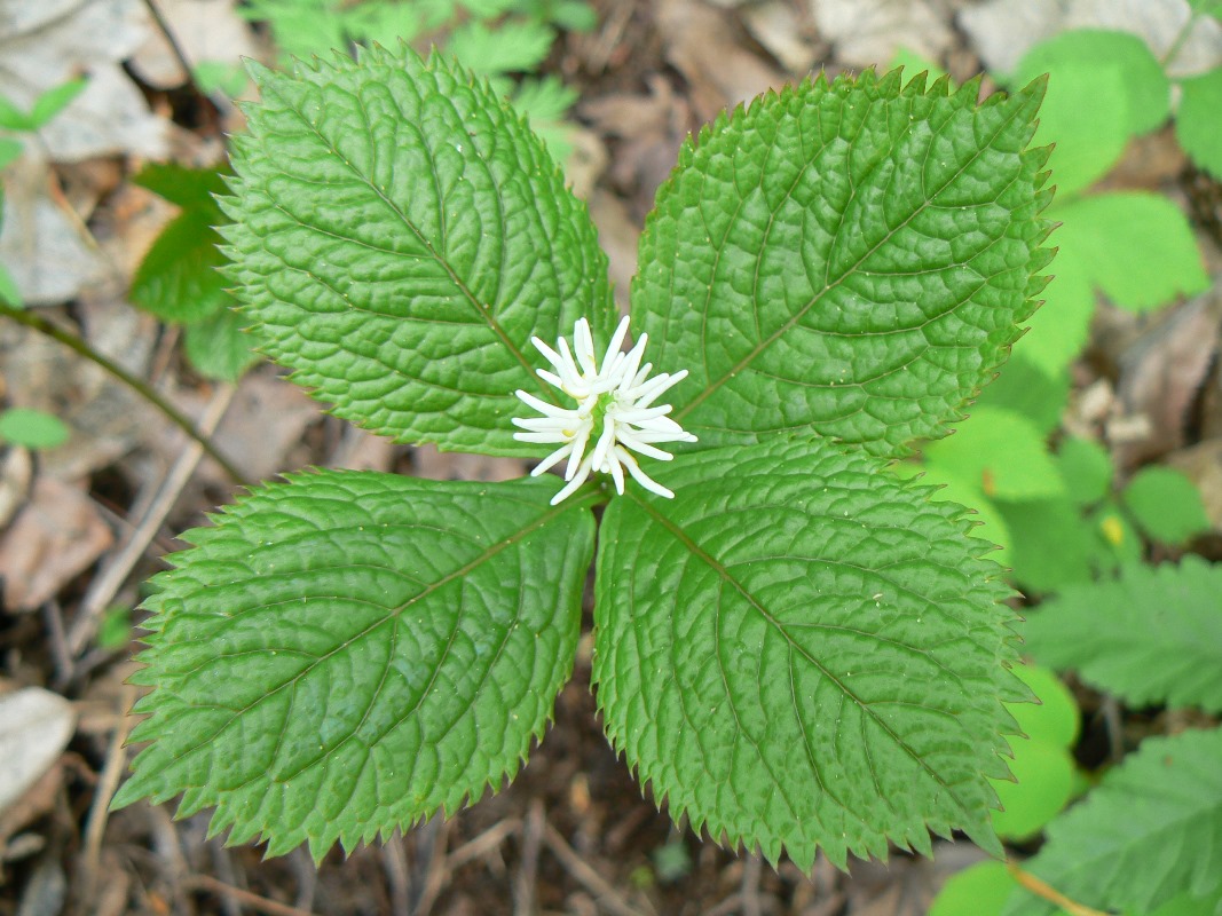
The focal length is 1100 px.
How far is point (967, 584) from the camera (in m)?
0.174
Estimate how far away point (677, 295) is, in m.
0.195
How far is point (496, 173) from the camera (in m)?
0.191
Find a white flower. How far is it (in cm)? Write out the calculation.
Pixel: (601, 410)
Opposite edges: (575, 325), (651, 491)
Size in the image = √((651 - 575)² + (491 - 325)²) = 183 px
Real size ≈ 3.0 cm
Distance from the camera = focal length · real size / size in the image = 1100 · 3.0 / 183 = 18.0 cm
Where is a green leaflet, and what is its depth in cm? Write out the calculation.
Pixel: (356, 655)
Opposite edges: (117, 794), (590, 542)
Size in the image = √((590 - 117)² + (794 - 542)²) = 536 px
Real size ≈ 8.7 cm
Distance from the camera = focal length · real size / size in the image = 1100 · 8.7 / 536 = 17.9 cm
